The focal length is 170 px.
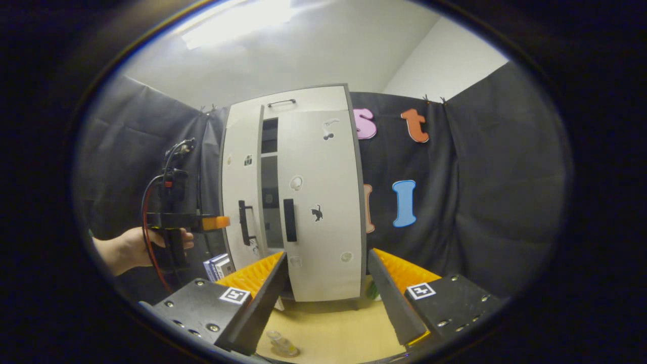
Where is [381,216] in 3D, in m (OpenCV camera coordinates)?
(0.343, 0.208, 0.898)

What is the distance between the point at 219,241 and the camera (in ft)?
2.79

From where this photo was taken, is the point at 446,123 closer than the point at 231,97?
Yes

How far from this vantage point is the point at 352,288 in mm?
499

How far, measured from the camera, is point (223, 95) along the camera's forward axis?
1846 millimetres

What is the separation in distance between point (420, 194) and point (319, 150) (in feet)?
2.47

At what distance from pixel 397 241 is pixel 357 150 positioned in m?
0.73

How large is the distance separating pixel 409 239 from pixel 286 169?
885 millimetres

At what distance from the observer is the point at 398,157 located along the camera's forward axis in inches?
35.42

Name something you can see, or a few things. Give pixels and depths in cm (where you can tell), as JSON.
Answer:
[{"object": "table", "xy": [328, 328]}, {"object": "cabinet", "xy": [303, 104], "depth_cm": 56.2}]

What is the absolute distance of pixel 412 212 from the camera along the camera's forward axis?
892 mm

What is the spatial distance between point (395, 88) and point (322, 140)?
216.8 centimetres

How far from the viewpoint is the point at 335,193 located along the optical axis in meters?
0.53

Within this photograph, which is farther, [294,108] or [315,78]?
[315,78]

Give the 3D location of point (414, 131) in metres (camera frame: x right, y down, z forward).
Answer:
(0.608, -0.410, 0.906)

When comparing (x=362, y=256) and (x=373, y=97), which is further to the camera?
(x=373, y=97)

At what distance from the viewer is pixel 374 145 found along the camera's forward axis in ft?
2.97

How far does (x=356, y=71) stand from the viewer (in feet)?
5.80
